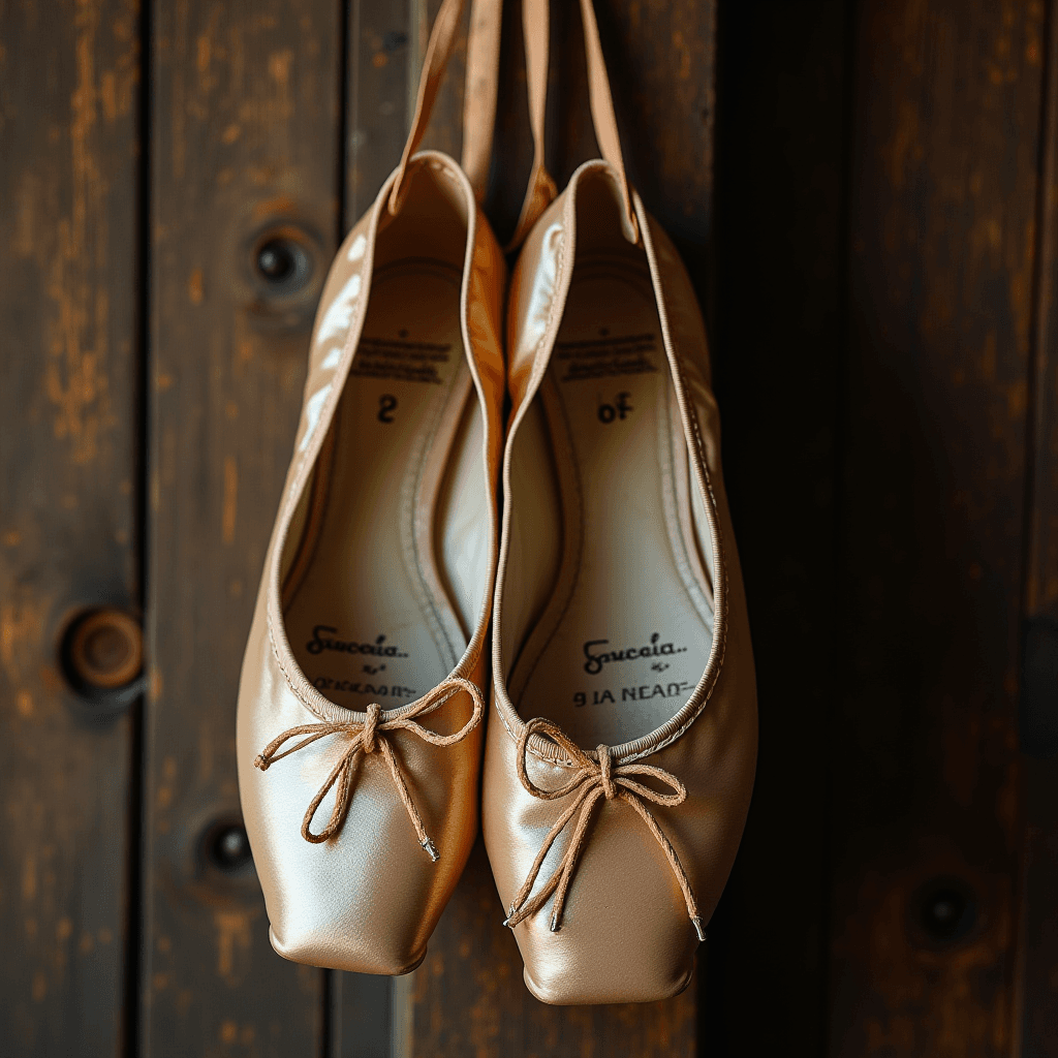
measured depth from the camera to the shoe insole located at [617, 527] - 12.6in
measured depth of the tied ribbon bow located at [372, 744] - 10.3in
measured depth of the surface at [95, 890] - 14.0in
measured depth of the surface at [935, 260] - 13.7in
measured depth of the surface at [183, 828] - 13.9in
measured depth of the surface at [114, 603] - 14.0in
